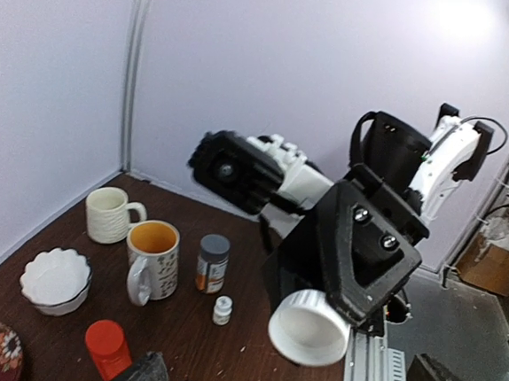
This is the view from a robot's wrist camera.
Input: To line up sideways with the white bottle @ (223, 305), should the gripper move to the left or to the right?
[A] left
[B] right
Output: A
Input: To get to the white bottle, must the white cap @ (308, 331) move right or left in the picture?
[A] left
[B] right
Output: A
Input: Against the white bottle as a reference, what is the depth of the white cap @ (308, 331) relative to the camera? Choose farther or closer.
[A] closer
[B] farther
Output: A
